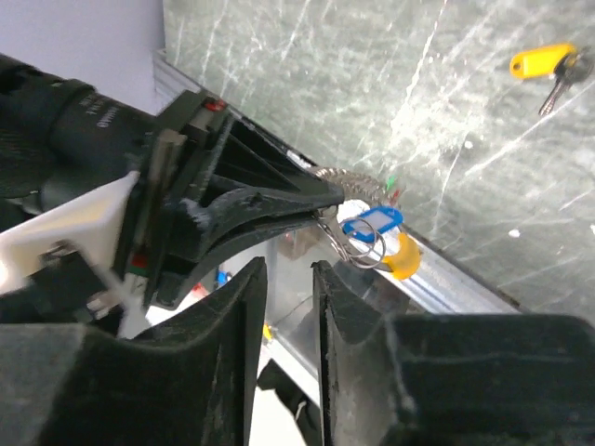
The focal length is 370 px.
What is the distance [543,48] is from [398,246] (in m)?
0.23

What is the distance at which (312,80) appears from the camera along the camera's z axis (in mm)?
491

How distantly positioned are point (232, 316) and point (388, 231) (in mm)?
164

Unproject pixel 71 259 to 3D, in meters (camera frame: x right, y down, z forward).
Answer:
(-0.051, 0.009, 0.079)

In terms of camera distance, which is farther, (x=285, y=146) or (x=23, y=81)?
(x=285, y=146)

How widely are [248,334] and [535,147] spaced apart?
0.35 m

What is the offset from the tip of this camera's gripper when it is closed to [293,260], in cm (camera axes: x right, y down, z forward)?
(-1.8, 6.1, 56.0)

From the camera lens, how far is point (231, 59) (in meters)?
0.58

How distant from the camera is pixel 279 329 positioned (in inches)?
34.20

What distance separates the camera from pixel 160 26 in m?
0.71

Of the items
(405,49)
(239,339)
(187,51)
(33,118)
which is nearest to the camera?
(239,339)

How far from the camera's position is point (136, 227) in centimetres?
12.2

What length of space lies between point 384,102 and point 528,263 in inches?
9.49

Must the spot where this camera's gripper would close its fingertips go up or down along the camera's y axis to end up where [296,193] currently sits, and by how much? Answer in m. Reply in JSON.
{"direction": "up", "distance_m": 0.031}

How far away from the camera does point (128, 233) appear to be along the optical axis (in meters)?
0.12

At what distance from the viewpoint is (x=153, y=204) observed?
0.12 m

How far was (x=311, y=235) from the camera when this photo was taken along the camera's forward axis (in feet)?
2.10

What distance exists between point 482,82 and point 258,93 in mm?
337

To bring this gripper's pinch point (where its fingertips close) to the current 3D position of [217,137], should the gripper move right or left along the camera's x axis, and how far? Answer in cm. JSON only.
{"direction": "left", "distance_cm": 3.6}

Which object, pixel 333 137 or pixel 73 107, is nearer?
pixel 73 107

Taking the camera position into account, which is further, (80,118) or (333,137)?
(333,137)

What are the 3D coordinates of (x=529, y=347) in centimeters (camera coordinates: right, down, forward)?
(2.0, 1.1, 3.2)

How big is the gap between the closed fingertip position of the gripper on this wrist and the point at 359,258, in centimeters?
6.6

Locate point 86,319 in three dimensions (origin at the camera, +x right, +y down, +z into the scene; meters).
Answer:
(-0.043, 0.019, 0.071)

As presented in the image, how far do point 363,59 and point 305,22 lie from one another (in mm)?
98

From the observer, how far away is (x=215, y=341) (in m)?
0.07

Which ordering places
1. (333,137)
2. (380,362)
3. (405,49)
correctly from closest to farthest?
(380,362) < (405,49) < (333,137)
